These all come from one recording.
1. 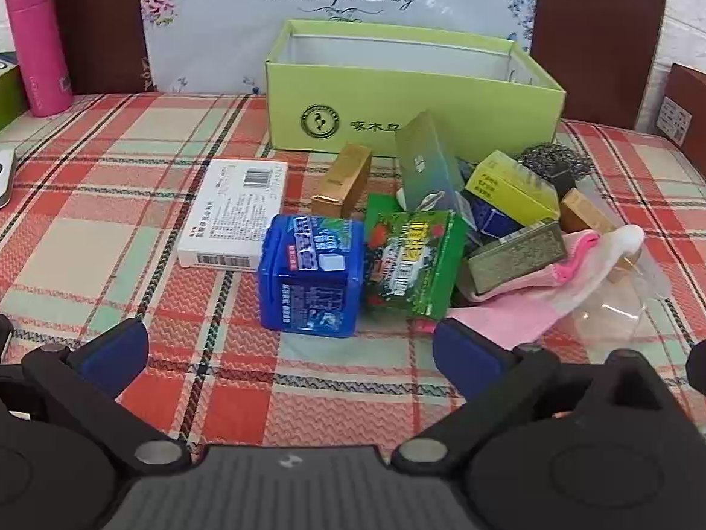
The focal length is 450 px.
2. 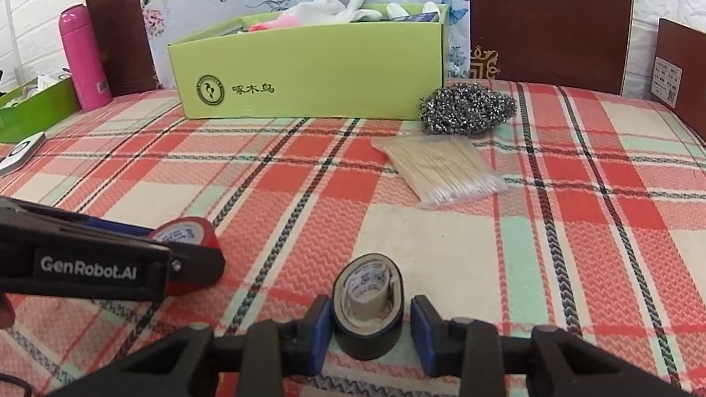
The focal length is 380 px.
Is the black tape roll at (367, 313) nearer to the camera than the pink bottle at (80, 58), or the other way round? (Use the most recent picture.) the black tape roll
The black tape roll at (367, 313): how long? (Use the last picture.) 1.6 inches
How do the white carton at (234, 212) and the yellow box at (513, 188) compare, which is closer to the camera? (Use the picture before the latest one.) the yellow box
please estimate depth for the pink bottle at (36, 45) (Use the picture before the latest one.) 18.7 inches
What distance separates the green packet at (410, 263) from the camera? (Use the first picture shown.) 9.7 inches
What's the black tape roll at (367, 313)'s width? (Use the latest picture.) 1.0 inches
